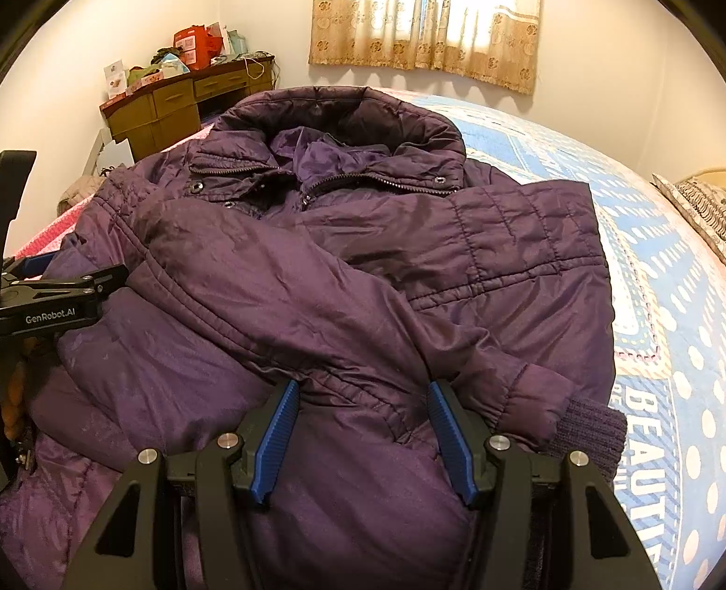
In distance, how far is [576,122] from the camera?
124.4cm

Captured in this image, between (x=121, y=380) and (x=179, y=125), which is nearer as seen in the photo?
(x=121, y=380)

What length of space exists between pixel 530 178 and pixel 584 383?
1.068ft

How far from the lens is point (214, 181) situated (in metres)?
0.219

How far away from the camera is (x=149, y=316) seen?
0.125m

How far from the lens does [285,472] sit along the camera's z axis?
0.277ft

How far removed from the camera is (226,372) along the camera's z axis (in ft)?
0.368

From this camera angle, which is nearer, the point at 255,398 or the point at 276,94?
the point at 255,398

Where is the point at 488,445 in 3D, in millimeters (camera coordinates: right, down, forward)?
(36, 42, 69)

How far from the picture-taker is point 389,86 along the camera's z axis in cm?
157.2

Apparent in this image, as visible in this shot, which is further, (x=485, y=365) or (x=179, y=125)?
(x=179, y=125)

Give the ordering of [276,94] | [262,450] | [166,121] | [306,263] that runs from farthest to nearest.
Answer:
1. [166,121]
2. [276,94]
3. [306,263]
4. [262,450]

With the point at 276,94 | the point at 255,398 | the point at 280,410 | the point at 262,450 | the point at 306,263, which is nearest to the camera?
the point at 262,450

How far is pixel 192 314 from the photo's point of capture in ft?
0.405

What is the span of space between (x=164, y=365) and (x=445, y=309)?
5.21 inches

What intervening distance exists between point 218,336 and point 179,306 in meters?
0.032

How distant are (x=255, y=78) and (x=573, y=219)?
85.40 inches

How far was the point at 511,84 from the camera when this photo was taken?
1241 millimetres

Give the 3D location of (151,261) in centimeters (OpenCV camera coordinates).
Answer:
(-13.1, -2.3, 14.4)

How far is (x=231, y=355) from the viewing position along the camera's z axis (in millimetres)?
117

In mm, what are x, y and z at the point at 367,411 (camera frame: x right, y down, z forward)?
(2, 43, 102)

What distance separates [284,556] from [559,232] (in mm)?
196

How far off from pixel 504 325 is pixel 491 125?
664 mm
